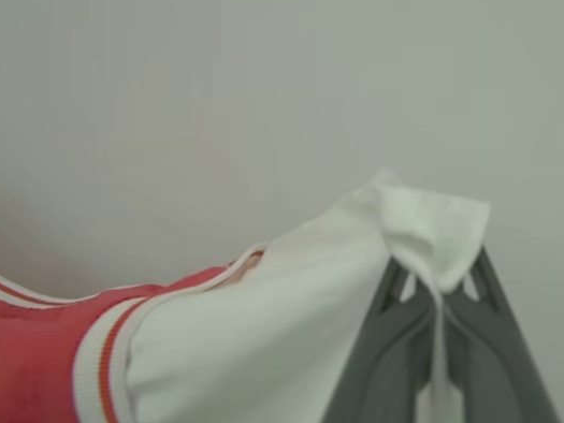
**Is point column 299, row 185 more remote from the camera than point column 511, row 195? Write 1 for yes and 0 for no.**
1

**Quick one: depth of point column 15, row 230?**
0.370 m

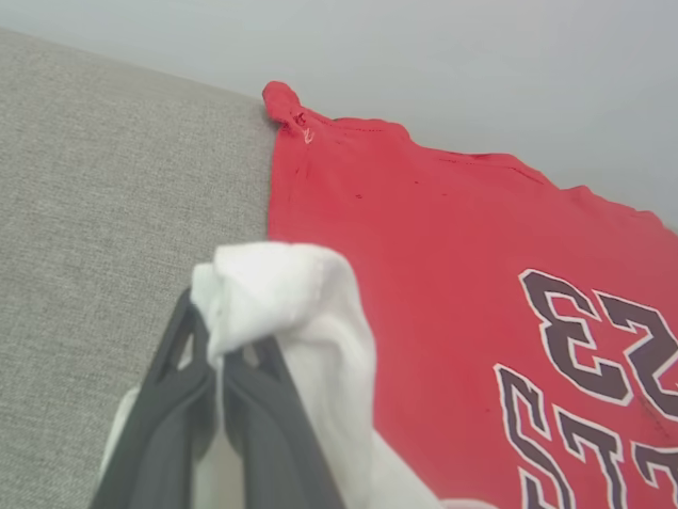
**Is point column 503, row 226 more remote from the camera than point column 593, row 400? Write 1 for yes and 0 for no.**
1

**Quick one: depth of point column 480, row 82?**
0.605 m

